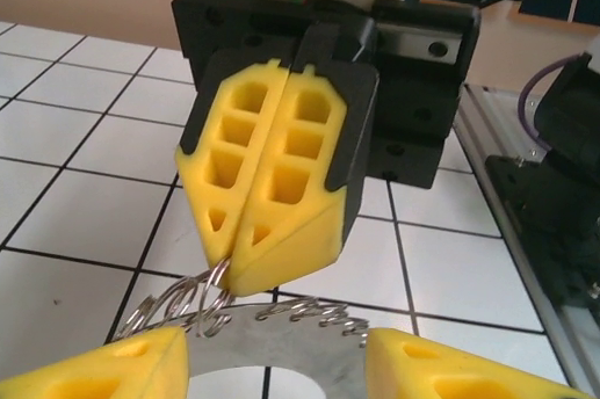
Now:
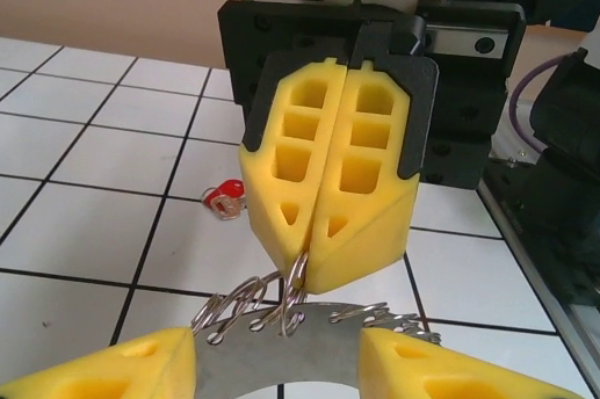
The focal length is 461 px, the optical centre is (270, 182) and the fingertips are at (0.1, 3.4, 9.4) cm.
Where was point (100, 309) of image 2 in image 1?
[106, 290]
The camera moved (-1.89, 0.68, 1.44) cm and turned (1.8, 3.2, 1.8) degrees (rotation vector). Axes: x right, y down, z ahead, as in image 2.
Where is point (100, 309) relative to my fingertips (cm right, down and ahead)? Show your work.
In image 1: (106, 290)
Lens distortion: small
With the camera's turn undone = (106, 290) rotated by (-1.8, -3.2, -1.8) degrees = (79, 314)
Parallax in x = 79 - 100 = -21 px
Pixels from centre = 79 - 270 = -191 px
Depth = (focal length * move right - pixels from centre * move ahead) / parallax = (461 * (-1.89) - (-191) * 1.44) / (-21) = (-871.29 - (-275.04)) / (-21) = -596.25 / (-21) = 28.4 cm
Right of the camera = (x - centre x) * depth / focal length = (100 - 270) * 28.4 / 461 = -10.5 cm
Down from the camera = (y - centre y) * depth / focal length = (309 - 182) * 28.4 / 461 = 7.8 cm
Offset = (right, down, depth) - fingertips = (-10.5, 7.8, 28.4) - (0.1, 3.4, 9.4) = (-10.6, 4.4, 19.0) cm
Between the fingers? no
